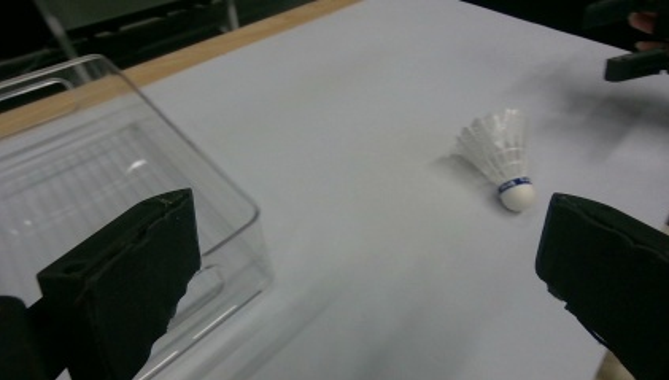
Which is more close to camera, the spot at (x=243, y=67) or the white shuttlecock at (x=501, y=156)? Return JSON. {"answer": "white shuttlecock at (x=501, y=156)"}
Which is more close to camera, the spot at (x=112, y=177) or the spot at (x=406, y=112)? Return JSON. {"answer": "spot at (x=112, y=177)"}
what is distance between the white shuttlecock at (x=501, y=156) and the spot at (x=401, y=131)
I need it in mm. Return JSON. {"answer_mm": 108}
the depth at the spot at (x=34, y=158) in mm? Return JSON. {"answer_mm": 328}
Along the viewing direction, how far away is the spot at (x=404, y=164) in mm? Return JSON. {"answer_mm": 328}
